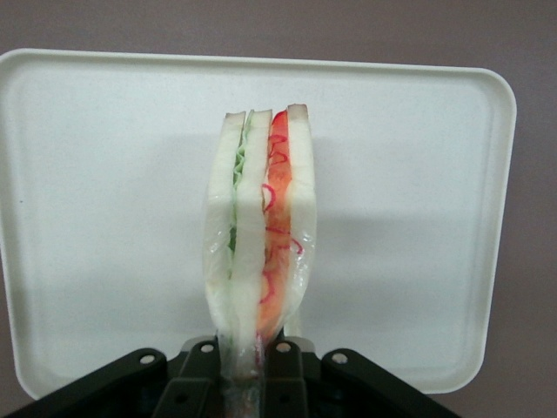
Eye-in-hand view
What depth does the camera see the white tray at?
The distance between the lens and the white tray is 247 millimetres.
